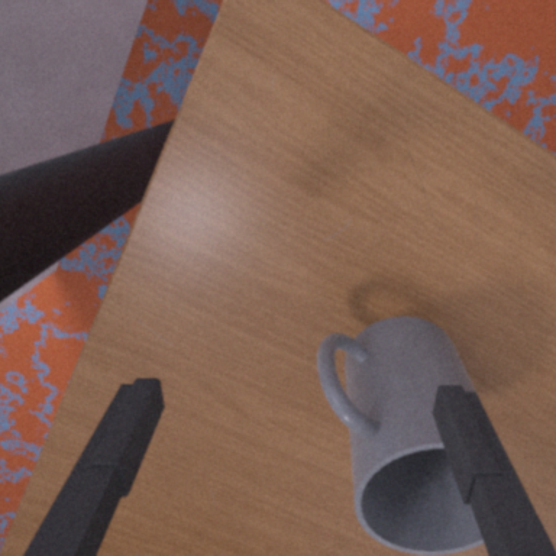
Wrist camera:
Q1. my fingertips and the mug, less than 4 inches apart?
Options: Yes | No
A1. Yes

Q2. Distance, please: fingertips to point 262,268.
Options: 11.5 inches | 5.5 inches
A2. 5.5 inches

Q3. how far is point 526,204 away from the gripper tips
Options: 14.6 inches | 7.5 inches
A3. 7.5 inches

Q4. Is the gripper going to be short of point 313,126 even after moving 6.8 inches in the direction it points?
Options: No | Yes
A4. No

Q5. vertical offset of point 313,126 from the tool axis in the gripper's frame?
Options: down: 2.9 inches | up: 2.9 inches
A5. up: 2.9 inches

